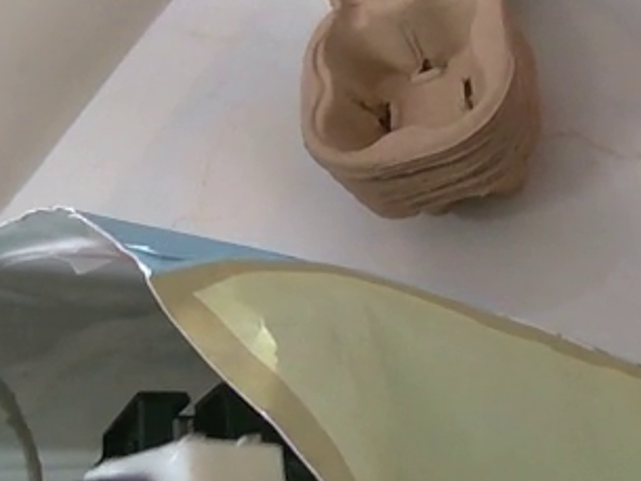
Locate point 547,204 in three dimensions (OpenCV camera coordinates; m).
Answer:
(0.115, -0.018, 0.413)

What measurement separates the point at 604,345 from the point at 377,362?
28.3cm

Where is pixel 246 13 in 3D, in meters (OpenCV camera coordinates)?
(-0.055, -0.173, 0.640)

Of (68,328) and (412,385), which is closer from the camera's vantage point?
(412,385)

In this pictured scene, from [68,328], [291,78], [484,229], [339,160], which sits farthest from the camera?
[291,78]

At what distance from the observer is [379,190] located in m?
0.390

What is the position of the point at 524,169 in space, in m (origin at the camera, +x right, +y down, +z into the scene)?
(0.099, -0.035, 0.398)

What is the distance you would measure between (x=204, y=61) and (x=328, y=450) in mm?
583

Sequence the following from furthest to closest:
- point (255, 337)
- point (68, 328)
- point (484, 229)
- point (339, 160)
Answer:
point (484, 229), point (339, 160), point (68, 328), point (255, 337)

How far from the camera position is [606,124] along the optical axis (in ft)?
1.359

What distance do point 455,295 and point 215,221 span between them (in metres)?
0.193

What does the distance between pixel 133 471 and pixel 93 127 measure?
2.038ft

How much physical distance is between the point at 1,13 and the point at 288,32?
0.919 feet

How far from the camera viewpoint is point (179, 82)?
64.7 cm

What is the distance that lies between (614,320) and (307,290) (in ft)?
0.960

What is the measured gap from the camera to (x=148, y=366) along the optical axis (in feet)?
0.551

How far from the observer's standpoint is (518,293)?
0.400m

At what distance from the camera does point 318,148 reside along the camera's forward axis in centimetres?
38.9

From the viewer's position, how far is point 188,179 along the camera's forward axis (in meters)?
0.589

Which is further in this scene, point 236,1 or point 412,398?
point 236,1

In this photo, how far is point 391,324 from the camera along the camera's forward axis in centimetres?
11.7

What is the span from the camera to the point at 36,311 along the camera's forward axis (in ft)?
0.495

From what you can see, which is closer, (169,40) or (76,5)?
(169,40)
